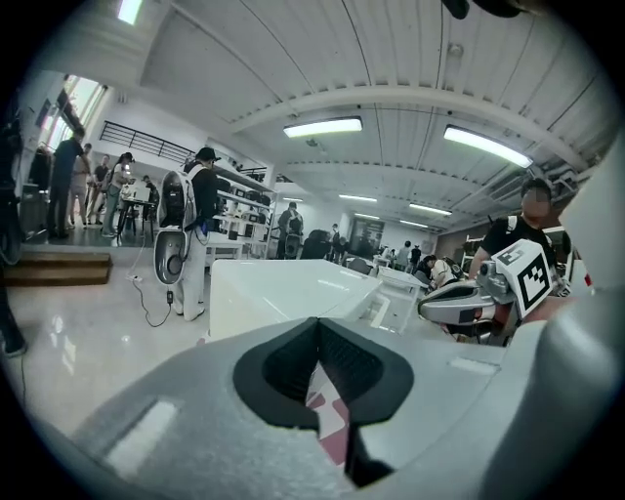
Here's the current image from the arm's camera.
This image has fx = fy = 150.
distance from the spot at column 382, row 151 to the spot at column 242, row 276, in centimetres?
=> It's about 317 cm.
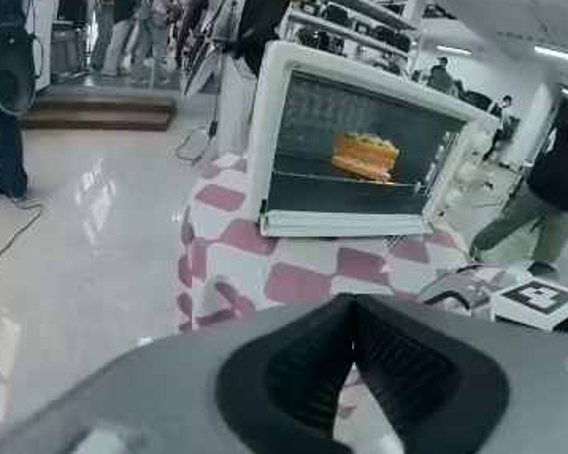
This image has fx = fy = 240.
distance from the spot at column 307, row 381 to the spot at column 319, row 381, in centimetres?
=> It's about 1 cm.
